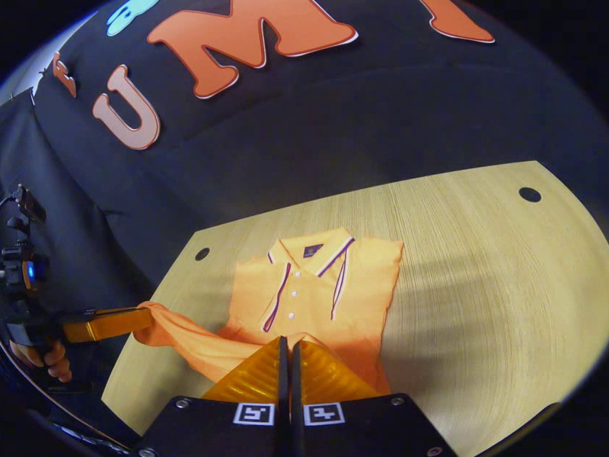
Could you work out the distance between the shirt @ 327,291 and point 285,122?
around 37.7 centimeters
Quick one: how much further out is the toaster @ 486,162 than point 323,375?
toaster not found
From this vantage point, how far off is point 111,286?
around 60.8 centimeters
